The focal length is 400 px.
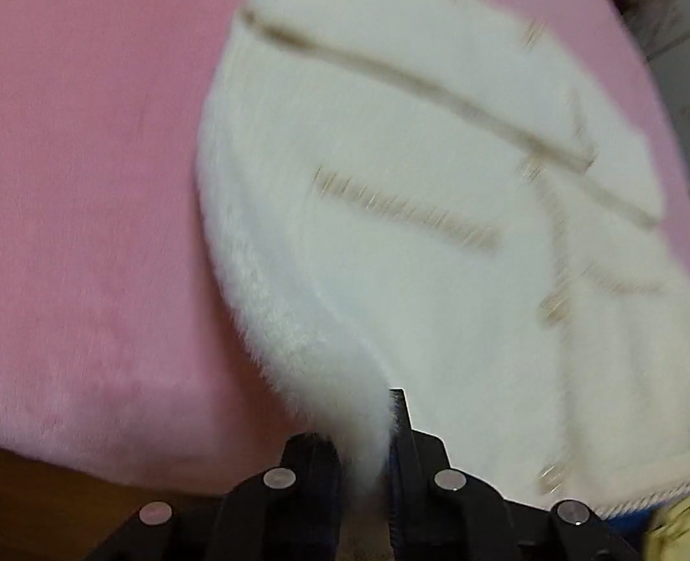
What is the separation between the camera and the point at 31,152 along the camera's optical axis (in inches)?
8.49

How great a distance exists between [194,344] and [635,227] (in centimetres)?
56.8

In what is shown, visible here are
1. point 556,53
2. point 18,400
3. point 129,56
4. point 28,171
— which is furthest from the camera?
point 556,53

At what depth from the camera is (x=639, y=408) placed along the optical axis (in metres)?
0.375

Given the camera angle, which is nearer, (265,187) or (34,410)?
(34,410)

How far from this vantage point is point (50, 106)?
0.741 feet

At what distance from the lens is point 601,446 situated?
338 mm

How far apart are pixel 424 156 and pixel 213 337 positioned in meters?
0.226

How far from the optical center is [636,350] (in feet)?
1.288

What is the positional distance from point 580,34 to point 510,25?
28.8 cm

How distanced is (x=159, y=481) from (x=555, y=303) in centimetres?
36.5

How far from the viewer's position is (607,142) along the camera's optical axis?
0.483 meters

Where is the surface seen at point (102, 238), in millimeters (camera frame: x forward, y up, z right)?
(227, 29, -157)

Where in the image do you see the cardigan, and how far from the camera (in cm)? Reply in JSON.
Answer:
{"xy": [424, 172], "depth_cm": 32.8}

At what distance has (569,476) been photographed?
0.317 meters

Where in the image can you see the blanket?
(0, 153)

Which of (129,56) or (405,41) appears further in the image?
(405,41)

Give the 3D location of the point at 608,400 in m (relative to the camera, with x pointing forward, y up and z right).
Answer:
(0.355, -0.126, 0.285)

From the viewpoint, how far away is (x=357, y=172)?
299mm
